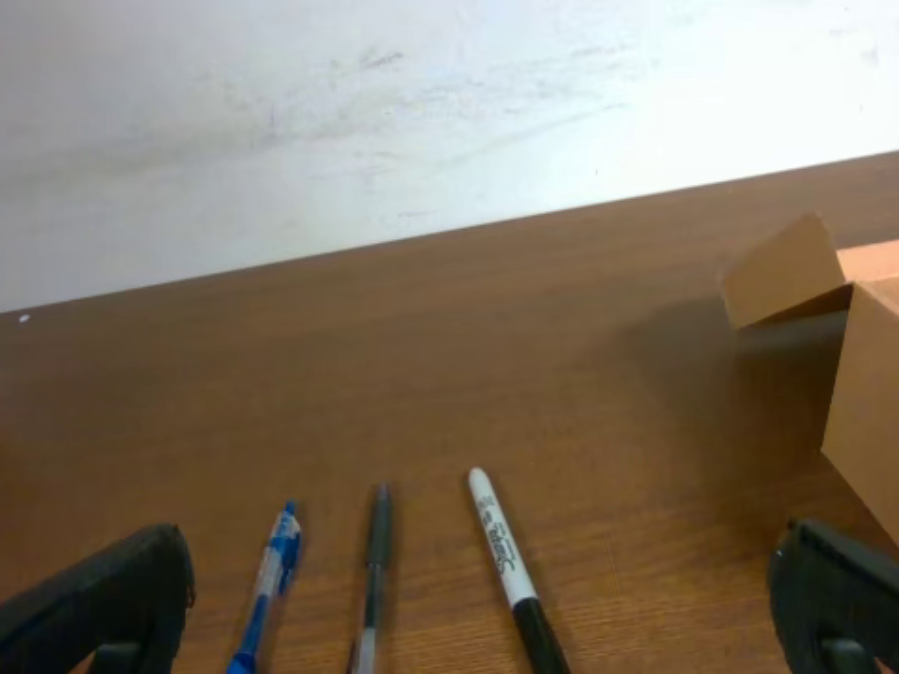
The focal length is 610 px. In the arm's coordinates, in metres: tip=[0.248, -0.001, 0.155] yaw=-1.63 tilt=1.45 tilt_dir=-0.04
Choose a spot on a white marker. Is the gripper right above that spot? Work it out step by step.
White marker: pixel (532, 624)
Spot straight below the gripper: below the image
Offset right in the image: about -0.004 m
Offset up in the image: about 0.084 m
Image right, in the arm's axes = (cos(yaw), sin(yaw)) = (cos(-1.63), sin(-1.63)) = (-0.059, -0.998)
Image up, in the arm's axes = (-sin(yaw), cos(yaw)) = (0.998, -0.059)
Move = offset right * image right + offset up * image up = -0.004 * (-0.059, -0.998) + 0.084 * (0.998, -0.059) = (0.084, -0.001) m
Goal = tip + move = (0.248, -0.001) + (0.084, -0.001) = (0.332, -0.002) m
Length of the move = sqrt(0.084^2 + (-0.001)^2) = 0.084 m
Lined up (within 0.02 m)? 0.084 >= 0.02, so no
